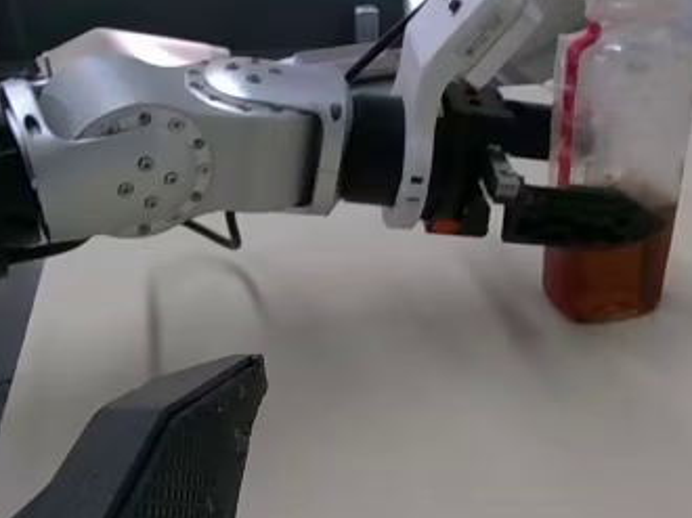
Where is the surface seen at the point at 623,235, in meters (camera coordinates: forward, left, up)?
(0.377, -0.130, 0.011)

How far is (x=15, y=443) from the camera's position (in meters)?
0.339

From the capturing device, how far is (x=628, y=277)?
1.284ft

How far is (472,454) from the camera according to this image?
12.54 inches

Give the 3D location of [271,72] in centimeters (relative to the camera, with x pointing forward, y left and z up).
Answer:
(36.4, 3.1, 7.9)

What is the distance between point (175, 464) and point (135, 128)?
0.266 m

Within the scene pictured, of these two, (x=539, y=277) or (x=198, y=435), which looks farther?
(x=539, y=277)

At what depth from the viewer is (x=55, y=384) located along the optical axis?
37.5 cm

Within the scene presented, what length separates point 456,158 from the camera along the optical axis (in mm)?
369

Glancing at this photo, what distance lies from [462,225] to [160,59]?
150 mm

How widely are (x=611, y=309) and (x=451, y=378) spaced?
9.5 cm

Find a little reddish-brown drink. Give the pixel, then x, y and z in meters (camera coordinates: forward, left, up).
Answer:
[604, 277], at (0.389, -0.125, -0.009)

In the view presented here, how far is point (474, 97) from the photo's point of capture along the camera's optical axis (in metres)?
0.371

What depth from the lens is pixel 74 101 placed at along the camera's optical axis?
325 millimetres

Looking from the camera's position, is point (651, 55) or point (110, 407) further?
point (651, 55)

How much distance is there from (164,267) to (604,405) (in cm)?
24.9

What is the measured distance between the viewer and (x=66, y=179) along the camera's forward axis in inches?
12.70

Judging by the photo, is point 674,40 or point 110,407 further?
point 674,40
